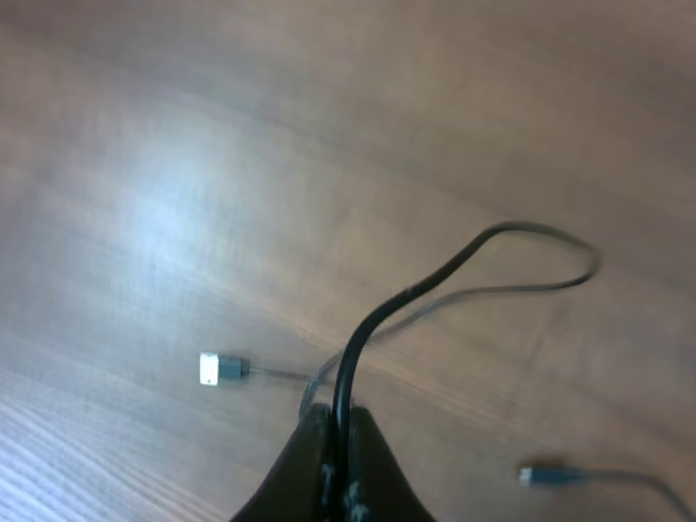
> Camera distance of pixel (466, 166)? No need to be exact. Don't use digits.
Thirty-five centimetres
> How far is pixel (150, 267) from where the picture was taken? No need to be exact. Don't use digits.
Thirty-three centimetres
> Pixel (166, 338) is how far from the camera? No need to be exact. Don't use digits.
Thirty-two centimetres
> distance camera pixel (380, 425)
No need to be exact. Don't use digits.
Thirty-two centimetres
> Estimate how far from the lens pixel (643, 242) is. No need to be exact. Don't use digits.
Thirty-five centimetres
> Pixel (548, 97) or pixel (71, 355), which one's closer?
Pixel (71, 355)
